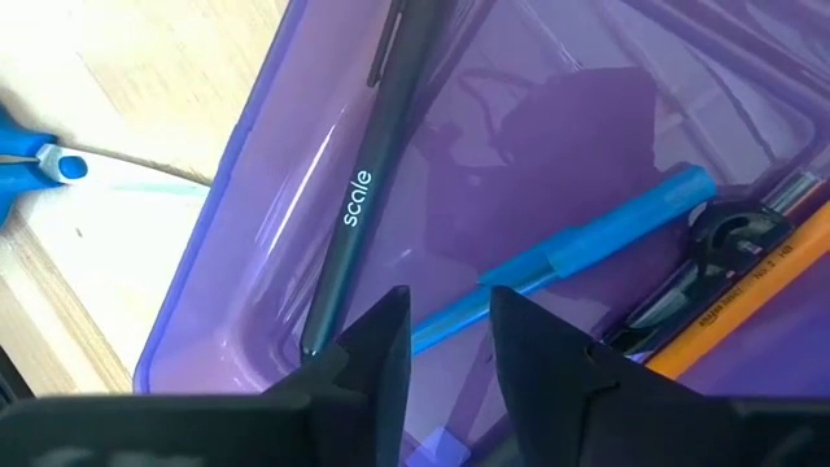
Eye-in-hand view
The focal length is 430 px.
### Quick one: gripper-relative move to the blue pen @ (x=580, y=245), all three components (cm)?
3.2 cm to the right, then 1.5 cm up, then 0.5 cm forward

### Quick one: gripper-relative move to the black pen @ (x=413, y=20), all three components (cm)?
1.2 cm to the left, then 7.0 cm up, then 3.2 cm forward

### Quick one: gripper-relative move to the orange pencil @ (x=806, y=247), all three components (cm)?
8.0 cm to the right, then 1.9 cm up, then 0.5 cm back

